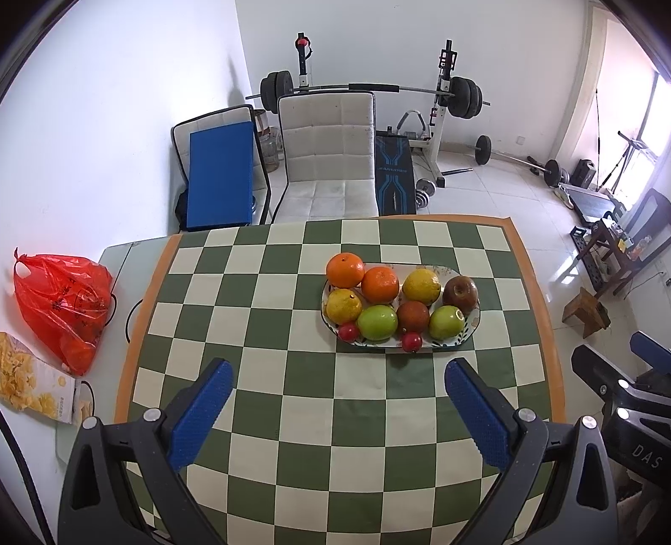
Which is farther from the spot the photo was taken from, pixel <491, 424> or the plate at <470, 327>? plate at <470, 327>
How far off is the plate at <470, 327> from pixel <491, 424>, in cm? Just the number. 35.5
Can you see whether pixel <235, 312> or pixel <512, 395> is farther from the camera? pixel <235, 312>
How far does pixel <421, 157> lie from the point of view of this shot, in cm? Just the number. 198.5
